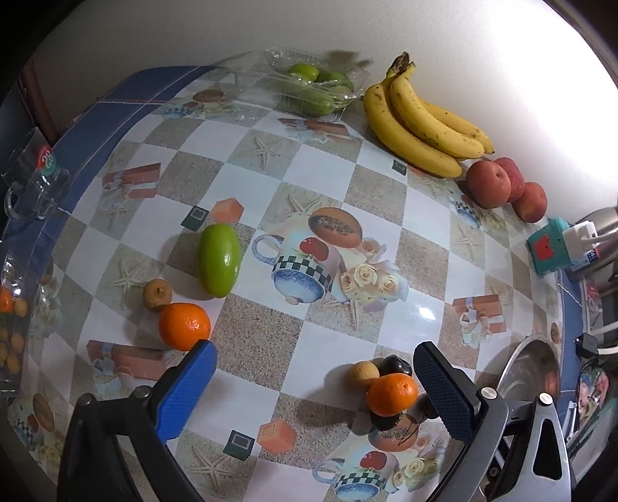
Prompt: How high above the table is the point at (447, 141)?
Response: Around 52 mm

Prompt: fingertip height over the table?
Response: Around 54 mm

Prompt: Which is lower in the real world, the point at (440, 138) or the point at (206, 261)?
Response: The point at (206, 261)

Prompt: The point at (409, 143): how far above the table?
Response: Around 25 mm

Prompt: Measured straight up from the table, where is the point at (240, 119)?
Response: Around 0 mm

